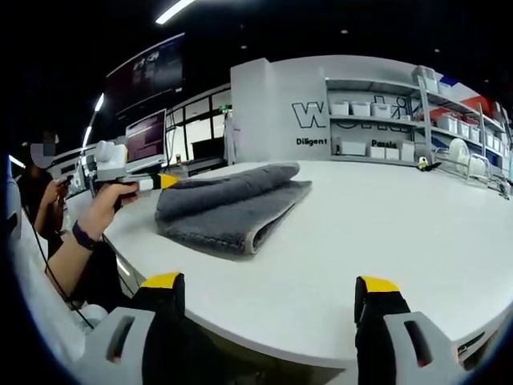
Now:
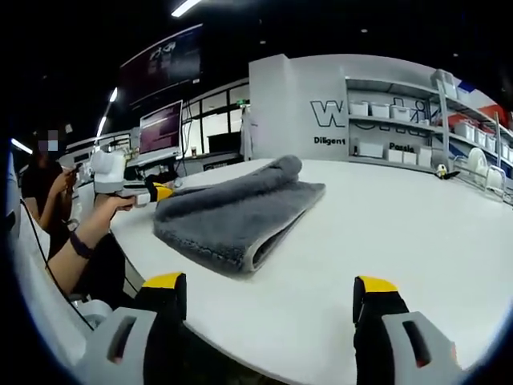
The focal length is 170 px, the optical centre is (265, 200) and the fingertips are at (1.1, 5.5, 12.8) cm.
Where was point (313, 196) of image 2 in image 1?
[301, 192]
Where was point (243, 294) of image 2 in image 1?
[243, 278]
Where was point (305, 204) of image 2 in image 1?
[294, 198]
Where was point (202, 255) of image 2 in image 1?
[206, 244]
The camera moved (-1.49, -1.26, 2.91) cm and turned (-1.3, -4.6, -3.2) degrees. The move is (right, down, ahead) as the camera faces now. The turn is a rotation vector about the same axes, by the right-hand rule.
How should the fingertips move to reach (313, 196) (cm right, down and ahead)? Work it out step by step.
Same point in image 1: (301, 192)
Lens distortion: small
With the camera's turn undone = (301, 192) rotated by (1.3, 4.6, 3.2) degrees = (316, 190)
Shift in y = 190 - 196 = -6 px, too small to triangulate
Depth by eye ≈ 35.4 cm
Right of the camera ≈ 10.3 cm
Down from the camera ≈ -0.8 cm
Offset = (right, down, depth) - fingertips = (10.3, -0.8, 35.4) - (1.1, 5.5, 12.8) = (9.2, -6.3, 22.6) cm
Between the fingers? no
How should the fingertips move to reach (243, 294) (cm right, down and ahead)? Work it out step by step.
Same point in image 1: (243, 278)
Lens distortion: too large to triangulate
Depth by eye ≈ 14.0 cm
Right of the camera ≈ -2.1 cm
Down from the camera ≈ 8.8 cm
Offset = (right, down, depth) - fingertips = (-2.1, 8.8, 14.0) - (1.1, 5.5, 12.8) = (-3.2, 3.3, 1.2) cm
Between the fingers? no
